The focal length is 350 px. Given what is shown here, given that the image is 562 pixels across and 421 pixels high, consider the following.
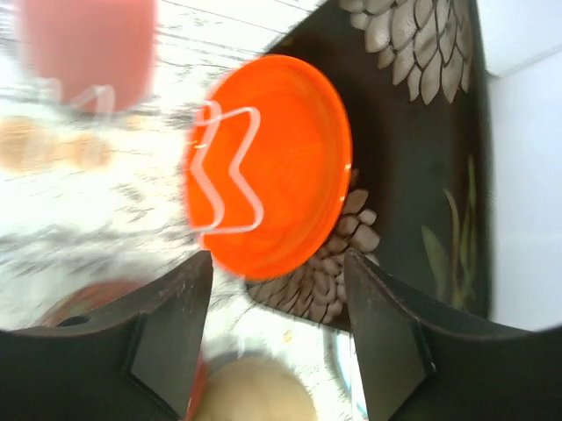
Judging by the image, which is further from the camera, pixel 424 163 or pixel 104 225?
pixel 104 225

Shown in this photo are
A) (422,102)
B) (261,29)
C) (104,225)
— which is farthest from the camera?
(261,29)

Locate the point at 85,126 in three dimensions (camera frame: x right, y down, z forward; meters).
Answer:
(-0.147, -0.066, 0.256)

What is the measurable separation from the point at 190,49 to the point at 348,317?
10.02 inches

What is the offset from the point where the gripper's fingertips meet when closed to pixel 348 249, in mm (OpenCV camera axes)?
(42, 3, 63)

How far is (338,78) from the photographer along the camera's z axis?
20.5cm

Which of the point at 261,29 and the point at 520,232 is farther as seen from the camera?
the point at 520,232

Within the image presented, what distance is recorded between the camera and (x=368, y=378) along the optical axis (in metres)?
0.110

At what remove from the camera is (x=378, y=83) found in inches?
7.37

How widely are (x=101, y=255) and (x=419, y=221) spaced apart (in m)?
0.220

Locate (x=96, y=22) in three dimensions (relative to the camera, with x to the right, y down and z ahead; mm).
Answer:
(-99, -102, 182)

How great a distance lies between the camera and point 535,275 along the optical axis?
440 mm

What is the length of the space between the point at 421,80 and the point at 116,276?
0.240 metres

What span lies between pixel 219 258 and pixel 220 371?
0.086 m

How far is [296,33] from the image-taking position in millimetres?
222

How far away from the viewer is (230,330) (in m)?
0.294

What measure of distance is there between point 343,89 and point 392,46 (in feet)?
0.116

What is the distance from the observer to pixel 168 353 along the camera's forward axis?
0.092 meters

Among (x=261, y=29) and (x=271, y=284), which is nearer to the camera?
(x=271, y=284)

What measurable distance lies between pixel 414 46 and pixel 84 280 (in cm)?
25.8

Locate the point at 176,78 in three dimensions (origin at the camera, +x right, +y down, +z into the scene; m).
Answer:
(-0.088, -0.115, 0.290)

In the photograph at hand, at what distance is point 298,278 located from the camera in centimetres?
24.3

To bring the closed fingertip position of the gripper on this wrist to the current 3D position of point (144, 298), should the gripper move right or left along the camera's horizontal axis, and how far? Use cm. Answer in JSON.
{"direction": "left", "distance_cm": 3.5}

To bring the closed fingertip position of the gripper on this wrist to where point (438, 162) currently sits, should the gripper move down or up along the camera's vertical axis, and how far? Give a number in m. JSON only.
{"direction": "up", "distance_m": 0.042}

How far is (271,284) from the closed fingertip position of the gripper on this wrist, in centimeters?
11.7

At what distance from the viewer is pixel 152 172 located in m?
0.275

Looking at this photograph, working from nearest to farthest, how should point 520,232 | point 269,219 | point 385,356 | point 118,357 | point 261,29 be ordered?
point 118,357
point 385,356
point 269,219
point 261,29
point 520,232
